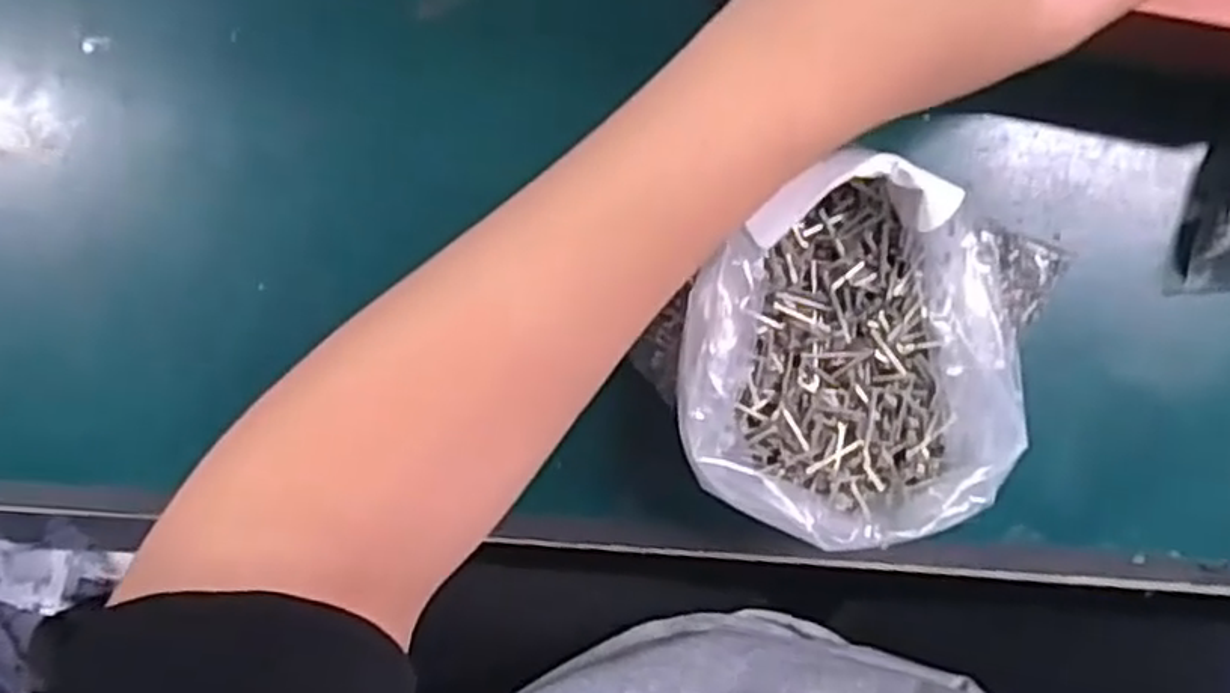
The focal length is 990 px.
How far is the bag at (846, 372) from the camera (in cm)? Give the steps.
Opposite edges: (954, 183), (746, 515)
Actual size ≈ 12.3 cm
Size in pixels = sqrt((954 - 746)^2 + (515 - 183)^2) = 392 px
Distance = focal length * actual size / size in pixels = 990 * 12.3 / 392 = 31.1 cm
